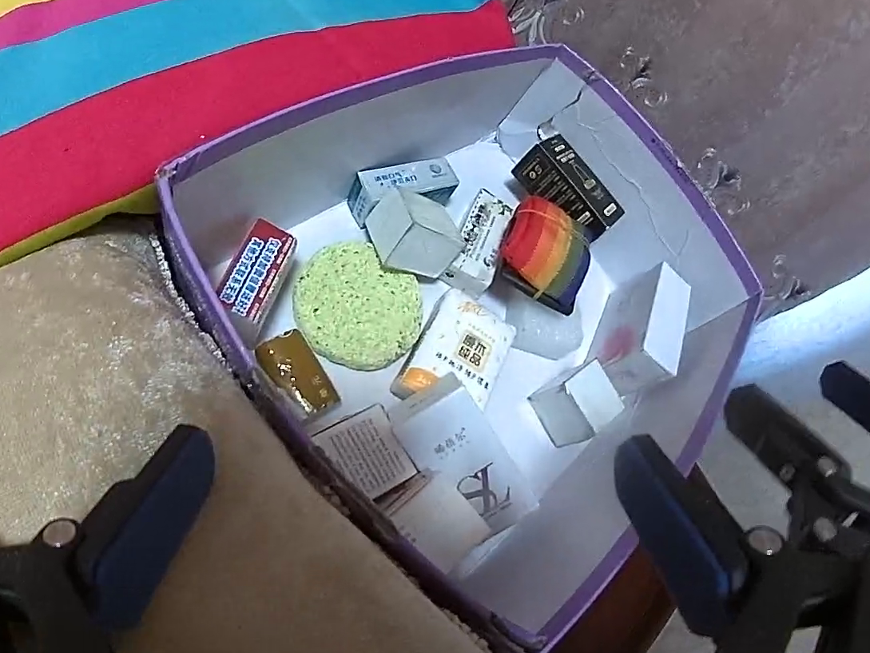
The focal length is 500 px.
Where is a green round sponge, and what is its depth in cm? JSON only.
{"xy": [358, 310], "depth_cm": 29.1}
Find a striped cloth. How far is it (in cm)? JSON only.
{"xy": [162, 18], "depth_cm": 21.4}
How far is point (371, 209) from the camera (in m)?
0.30
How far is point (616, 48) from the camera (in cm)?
78.5
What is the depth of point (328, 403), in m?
0.25
